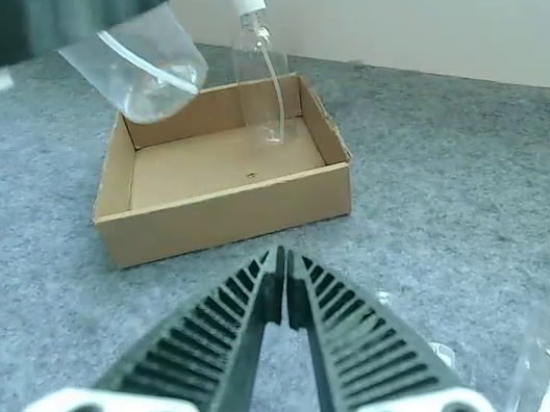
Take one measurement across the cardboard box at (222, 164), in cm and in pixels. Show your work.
Real span ≈ 15.6 cm
Edges: (98, 195), (340, 136)
Span in the image = √((340 - 98)² + (195 - 136)²) = 249 px
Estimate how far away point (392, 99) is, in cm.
43.7
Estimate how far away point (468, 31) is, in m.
0.436
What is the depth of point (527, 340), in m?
0.225
